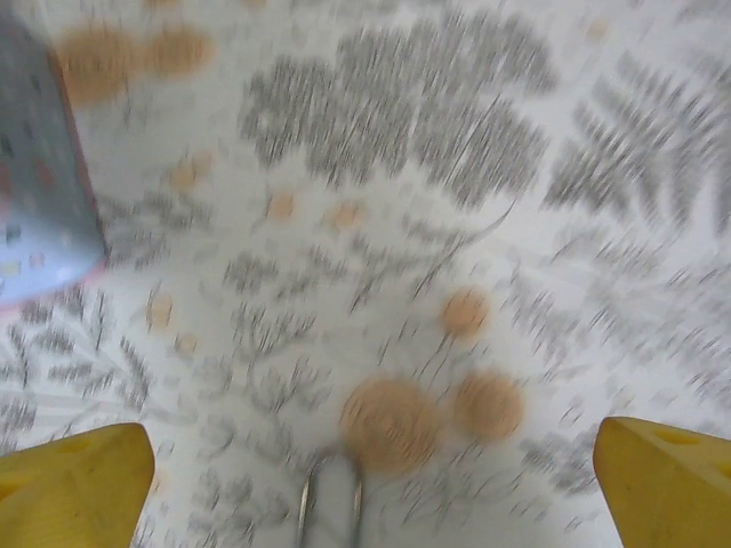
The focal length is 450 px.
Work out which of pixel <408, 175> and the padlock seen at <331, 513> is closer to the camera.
The padlock seen at <331, 513>
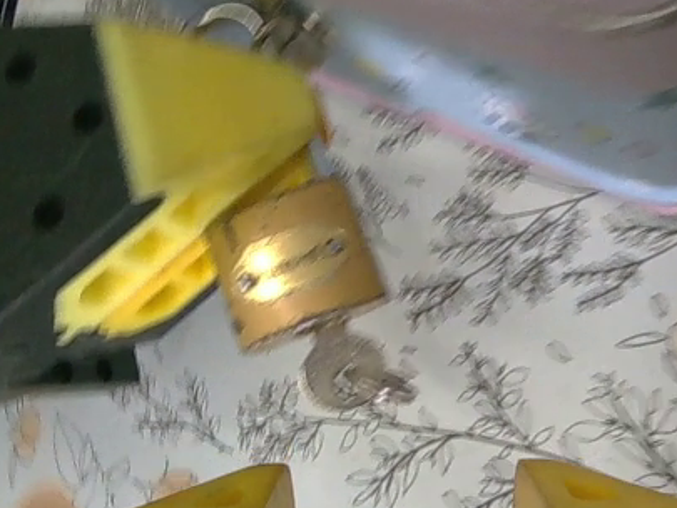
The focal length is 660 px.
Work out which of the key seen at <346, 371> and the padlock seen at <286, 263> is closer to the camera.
The padlock
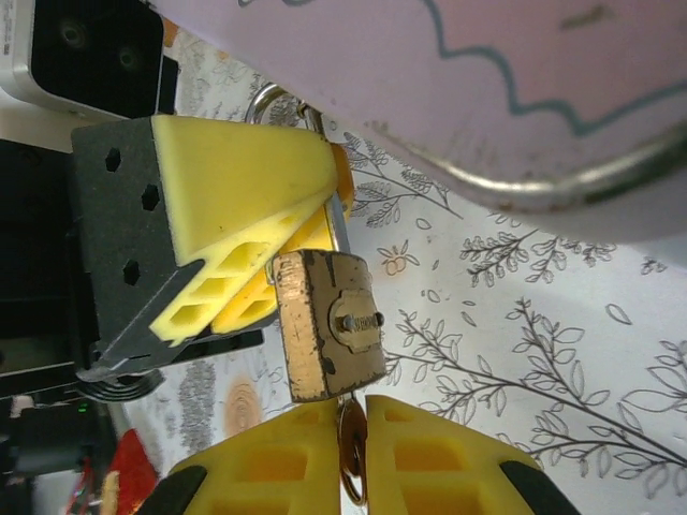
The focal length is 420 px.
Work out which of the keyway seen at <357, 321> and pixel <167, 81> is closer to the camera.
The keyway seen at <357, 321>
